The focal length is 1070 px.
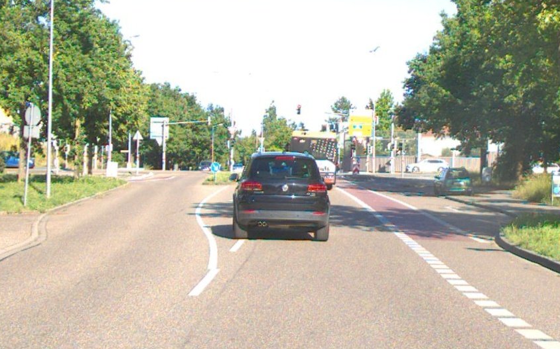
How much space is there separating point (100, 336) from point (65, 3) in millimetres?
36857

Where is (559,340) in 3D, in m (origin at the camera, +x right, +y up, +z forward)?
(2.57, -1.46, 9.75)

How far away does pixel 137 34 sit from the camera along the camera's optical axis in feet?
216

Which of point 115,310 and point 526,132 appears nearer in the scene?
point 115,310

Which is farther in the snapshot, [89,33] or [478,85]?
[478,85]

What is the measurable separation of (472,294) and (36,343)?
573cm

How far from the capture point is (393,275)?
14834mm

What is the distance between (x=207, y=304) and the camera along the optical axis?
1162 centimetres

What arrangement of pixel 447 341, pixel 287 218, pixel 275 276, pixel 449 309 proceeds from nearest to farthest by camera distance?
pixel 447 341, pixel 449 309, pixel 275 276, pixel 287 218

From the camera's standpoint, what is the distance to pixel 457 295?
1282cm

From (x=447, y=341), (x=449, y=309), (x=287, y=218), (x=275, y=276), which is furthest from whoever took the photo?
(x=287, y=218)

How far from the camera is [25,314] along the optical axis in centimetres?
1096

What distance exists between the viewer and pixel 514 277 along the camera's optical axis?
1491 centimetres

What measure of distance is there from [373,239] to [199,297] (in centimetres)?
1007

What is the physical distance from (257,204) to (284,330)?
394 inches

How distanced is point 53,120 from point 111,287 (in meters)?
27.2

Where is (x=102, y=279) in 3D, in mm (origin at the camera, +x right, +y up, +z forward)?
(-2279, -1298, 14048)

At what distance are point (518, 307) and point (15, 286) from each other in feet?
20.0

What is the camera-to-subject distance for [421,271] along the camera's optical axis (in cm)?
1546

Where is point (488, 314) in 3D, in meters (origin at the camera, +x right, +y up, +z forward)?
(2.21, -1.42, 11.28)

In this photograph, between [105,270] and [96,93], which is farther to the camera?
[96,93]

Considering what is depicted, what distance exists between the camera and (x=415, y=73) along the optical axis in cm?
7440

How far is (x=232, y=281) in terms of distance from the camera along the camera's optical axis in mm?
13846
